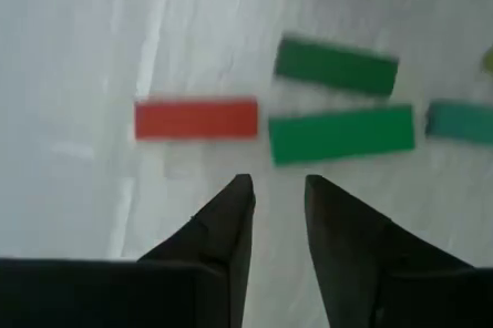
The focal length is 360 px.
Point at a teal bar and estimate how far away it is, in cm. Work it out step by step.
Position in the image: (489, 125)
Endpoints: (486, 144), (491, 105)
Size in pixels = √((491 − 486)² + (144 − 105)²) = 39 px
Physical size ≈ 2.5 cm
Depth = focal length × physical size ÷ size in pixels = 360 × 2.5 ÷ 39 = 23.1 cm
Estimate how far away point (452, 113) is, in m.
0.23
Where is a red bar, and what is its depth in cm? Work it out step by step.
Position in the image: (197, 119)
Endpoints: (134, 119), (258, 117)
Size in pixels = √((258 − 134)² + (119 − 117)²) = 124 px
Physical size ≈ 7.8 cm
Depth = focal length × physical size ÷ size in pixels = 360 × 7.8 ÷ 124 = 22.6 cm
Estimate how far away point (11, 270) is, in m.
0.04
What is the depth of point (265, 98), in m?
0.24
